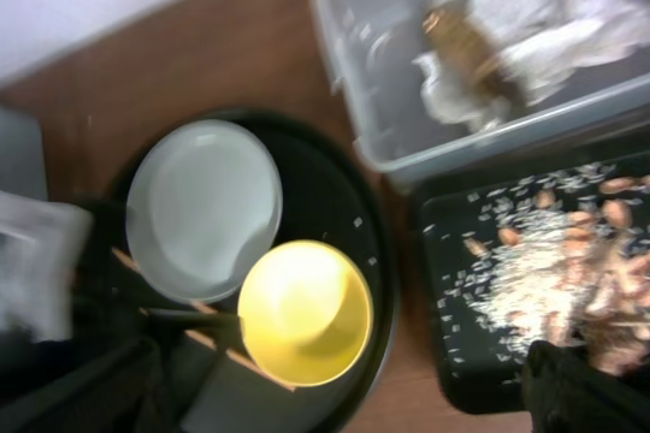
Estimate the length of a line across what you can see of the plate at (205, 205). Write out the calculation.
Actual size ≈ 19.1 cm
Edge pixels: (148, 282), (255, 137)
Size in pixels = sqrt((255 - 148)^2 + (282 - 137)^2) = 180 px
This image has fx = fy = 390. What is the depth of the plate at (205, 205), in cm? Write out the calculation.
Distance from the camera = focal length * actual size / size in pixels = 390 * 19.1 / 180 = 41.4 cm
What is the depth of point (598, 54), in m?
0.325
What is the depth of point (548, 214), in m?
0.328
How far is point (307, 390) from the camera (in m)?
0.368
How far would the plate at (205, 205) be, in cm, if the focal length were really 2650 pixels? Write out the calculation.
Distance from the camera = focal length * actual size / size in pixels = 2650 * 19.1 / 180 = 281.2 cm
